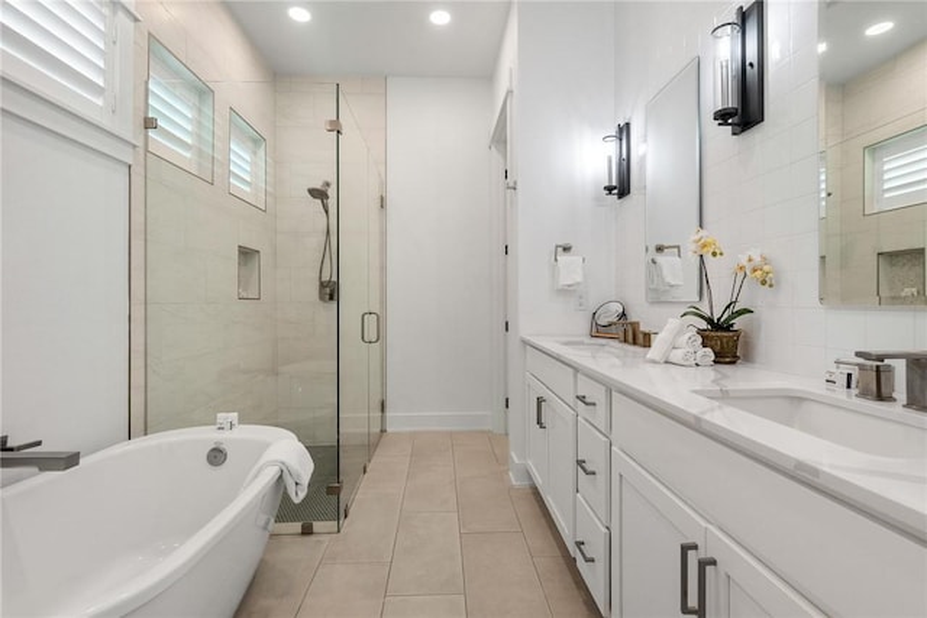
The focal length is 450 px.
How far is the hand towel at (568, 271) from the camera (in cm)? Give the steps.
Edges: (569, 254), (569, 288)
True span ≈ 19.6 cm
Span in the image = 288 − 254 = 34 px
Depth = focal length × true span ÷ span in the image = 450 × 19.6 ÷ 34 = 259.4 cm
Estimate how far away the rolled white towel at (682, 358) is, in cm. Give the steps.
Edges: (667, 358), (694, 360)
True span ≈ 9.5 cm
Span in the image = √((694 − 667)² + (360 − 358)²) = 27 px
Depth = focal length × true span ÷ span in the image = 450 × 9.5 ÷ 27 = 158.3 cm
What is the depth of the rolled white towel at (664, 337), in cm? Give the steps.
Edges: (676, 317), (654, 362)
True span ≈ 17.9 cm
Span in the image = √((676 − 654)² + (362 − 317)²) = 50 px
Depth = focal length × true span ÷ span in the image = 450 × 17.9 ÷ 50 = 161.1 cm
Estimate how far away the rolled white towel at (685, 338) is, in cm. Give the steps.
Edges: (673, 343), (701, 343)
True span ≈ 9.7 cm
Span in the image = 701 − 673 = 28 px
Depth = focal length × true span ÷ span in the image = 450 × 9.7 ÷ 28 = 155.9 cm
